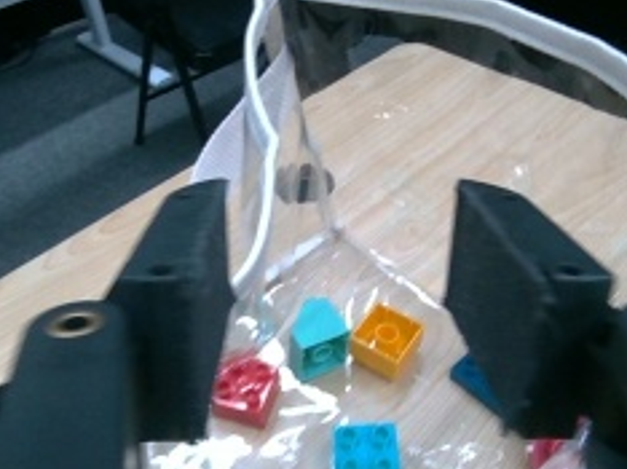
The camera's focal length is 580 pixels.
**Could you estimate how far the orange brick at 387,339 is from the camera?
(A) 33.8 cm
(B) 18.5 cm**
A

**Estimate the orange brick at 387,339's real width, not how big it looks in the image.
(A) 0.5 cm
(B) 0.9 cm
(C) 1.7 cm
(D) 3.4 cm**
D

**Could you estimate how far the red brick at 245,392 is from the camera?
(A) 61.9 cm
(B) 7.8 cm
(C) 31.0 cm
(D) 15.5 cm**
C

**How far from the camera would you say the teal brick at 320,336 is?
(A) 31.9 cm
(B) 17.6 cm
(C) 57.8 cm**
A

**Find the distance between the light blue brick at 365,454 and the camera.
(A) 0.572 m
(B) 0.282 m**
B

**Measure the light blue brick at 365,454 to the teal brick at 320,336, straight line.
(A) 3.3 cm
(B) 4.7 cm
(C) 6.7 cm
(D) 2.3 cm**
C

